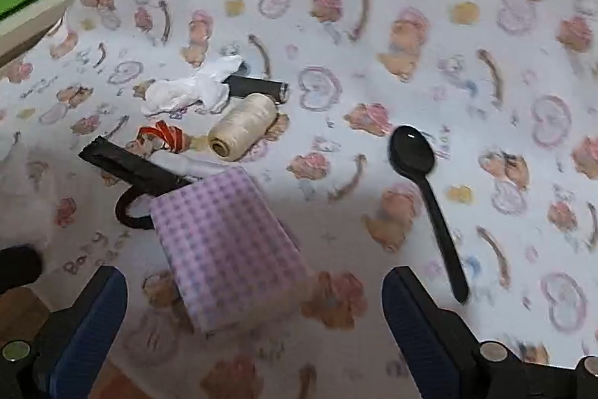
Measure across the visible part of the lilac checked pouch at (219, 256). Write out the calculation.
True span ≈ 5.1 cm
Opposite edges: (173, 277), (284, 228)
Span in the image = √((284 - 173)² + (277 - 228)²) = 121 px
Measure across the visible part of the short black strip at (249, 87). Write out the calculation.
True span ≈ 4.5 cm
Opposite edges: (226, 84), (287, 94)
Span in the image = √((287 - 226)² + (94 - 84)²) = 62 px
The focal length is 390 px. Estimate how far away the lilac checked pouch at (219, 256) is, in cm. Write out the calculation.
Depth = focal length × true span / span in the image = 390 × 5.1 / 121 = 16.4 cm
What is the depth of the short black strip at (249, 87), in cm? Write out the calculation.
Depth = focal length × true span / span in the image = 390 × 4.5 / 62 = 28.3 cm
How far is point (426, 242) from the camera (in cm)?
18.8
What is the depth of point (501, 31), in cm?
19.4
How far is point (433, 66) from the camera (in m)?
0.228
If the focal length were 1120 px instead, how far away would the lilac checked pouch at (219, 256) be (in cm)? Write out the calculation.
Depth = focal length × true span / span in the image = 1120 × 5.1 / 121 = 47.2 cm
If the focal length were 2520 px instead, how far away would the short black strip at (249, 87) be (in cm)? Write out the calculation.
Depth = focal length × true span / span in the image = 2520 × 4.5 / 62 = 182.9 cm
